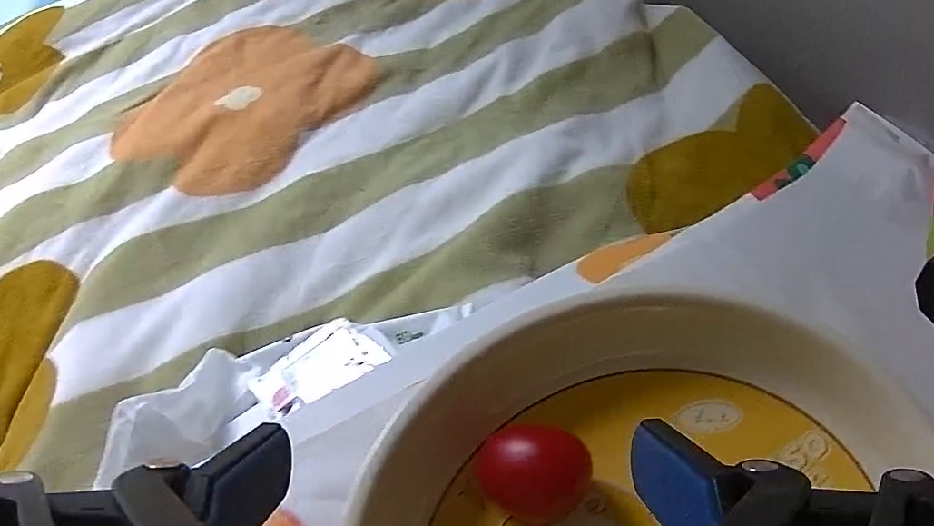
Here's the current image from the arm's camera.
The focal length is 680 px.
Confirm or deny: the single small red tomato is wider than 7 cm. No
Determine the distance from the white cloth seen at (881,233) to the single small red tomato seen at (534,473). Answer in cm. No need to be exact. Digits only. 21
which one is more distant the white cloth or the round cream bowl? white cloth
